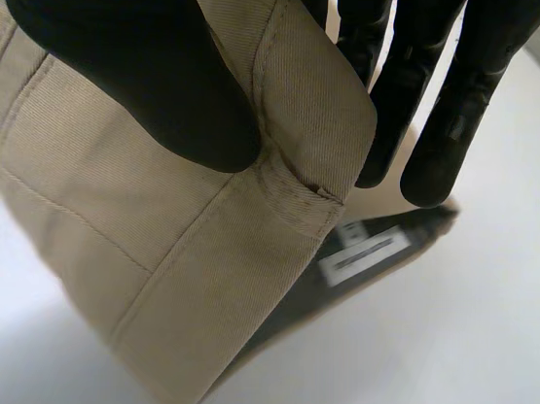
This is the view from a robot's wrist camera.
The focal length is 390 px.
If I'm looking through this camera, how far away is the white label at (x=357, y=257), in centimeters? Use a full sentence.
The distance from the camera to the white label at (x=357, y=257) is 24.6 centimeters.
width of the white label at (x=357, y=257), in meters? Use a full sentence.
The physical width of the white label at (x=357, y=257) comes out to 0.017 meters.
